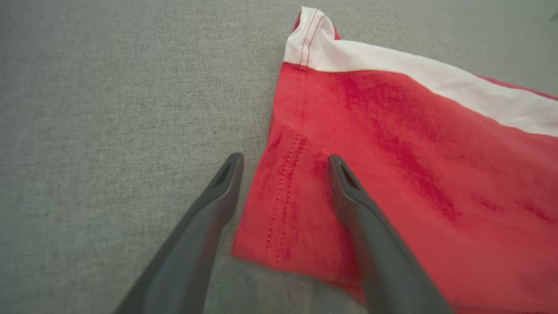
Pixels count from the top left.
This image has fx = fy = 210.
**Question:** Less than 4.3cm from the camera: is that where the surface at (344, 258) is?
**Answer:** no

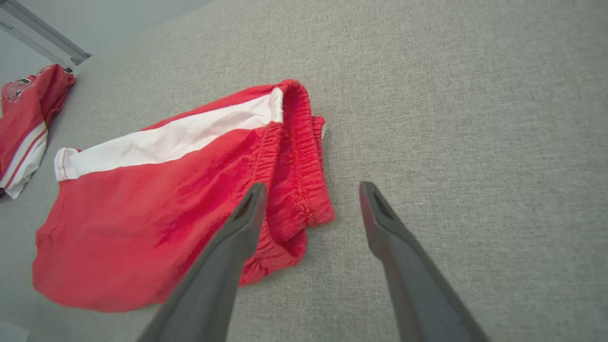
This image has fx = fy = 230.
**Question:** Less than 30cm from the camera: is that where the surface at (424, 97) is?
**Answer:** yes

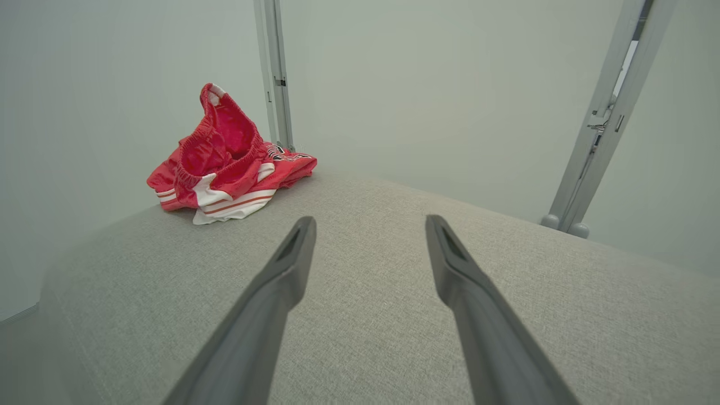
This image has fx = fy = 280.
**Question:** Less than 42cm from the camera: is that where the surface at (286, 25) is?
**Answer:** no

